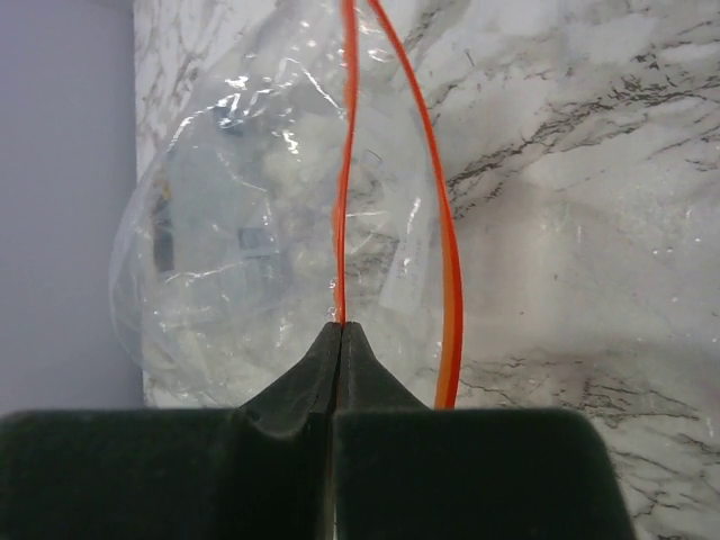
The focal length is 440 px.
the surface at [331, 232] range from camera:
0.322 m.
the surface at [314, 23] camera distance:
0.331 m.
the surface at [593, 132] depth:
0.178 m.
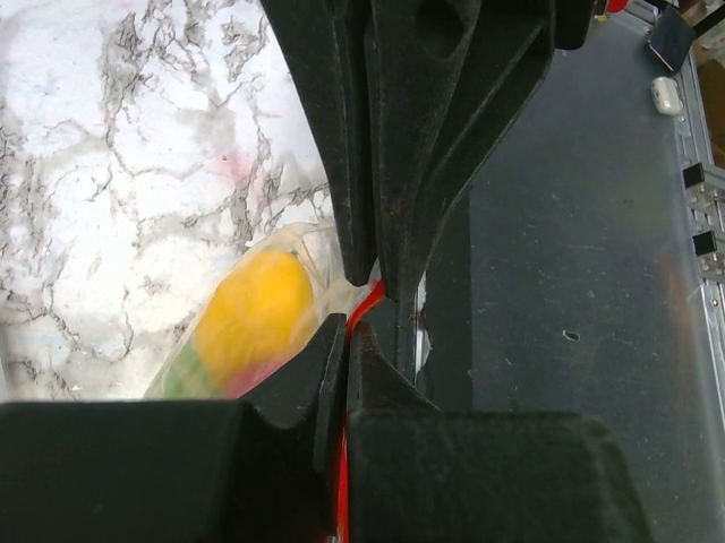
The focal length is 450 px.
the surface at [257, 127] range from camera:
0.413 m.
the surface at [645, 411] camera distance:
0.511 m.
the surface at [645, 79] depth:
0.690 m.
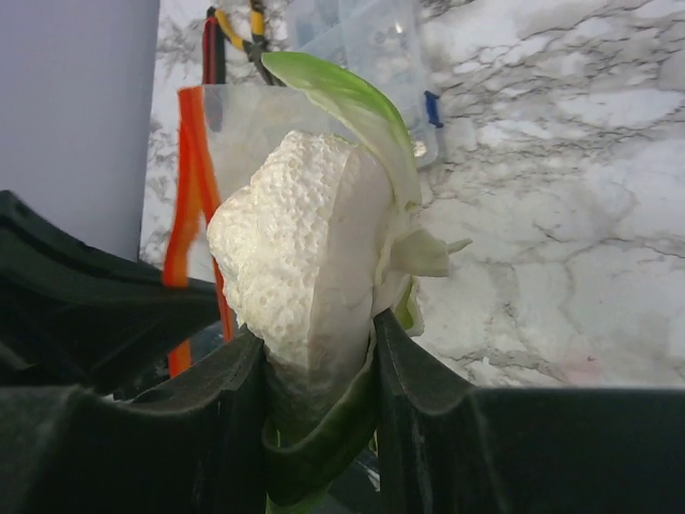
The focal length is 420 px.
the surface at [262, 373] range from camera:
0.103 m.
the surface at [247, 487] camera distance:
0.087 m.
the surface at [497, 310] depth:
0.359 m.
